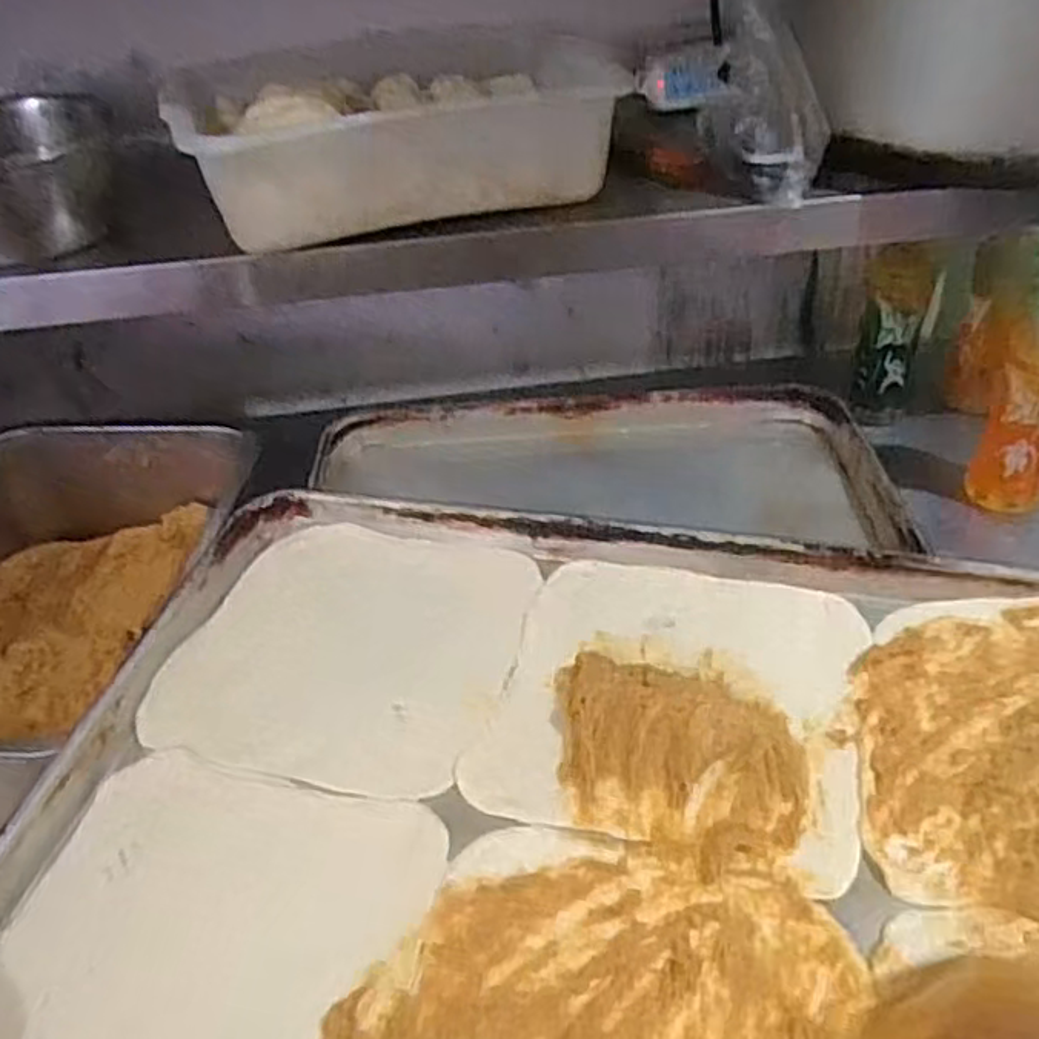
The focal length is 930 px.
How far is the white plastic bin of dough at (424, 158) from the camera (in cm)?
77.5
